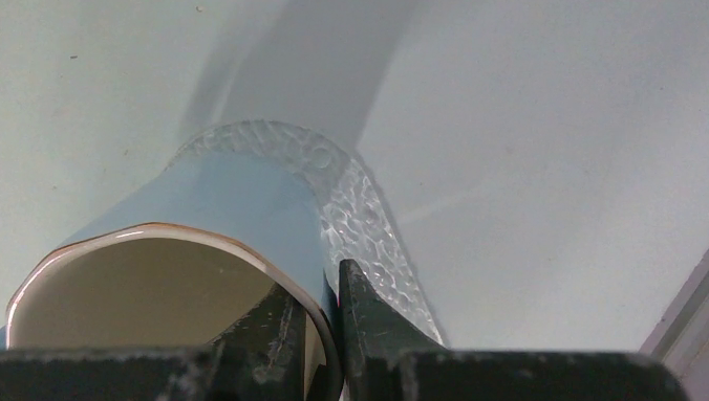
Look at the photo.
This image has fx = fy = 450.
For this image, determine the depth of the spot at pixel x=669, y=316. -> Approx. 25.0 centimetres.
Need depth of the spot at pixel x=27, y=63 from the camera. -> Approx. 19.5 centimetres.
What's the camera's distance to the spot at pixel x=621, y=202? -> Approx. 23.2 centimetres.
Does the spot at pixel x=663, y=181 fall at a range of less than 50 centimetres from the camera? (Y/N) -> Y.
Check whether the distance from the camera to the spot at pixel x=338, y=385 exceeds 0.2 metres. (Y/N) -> N.
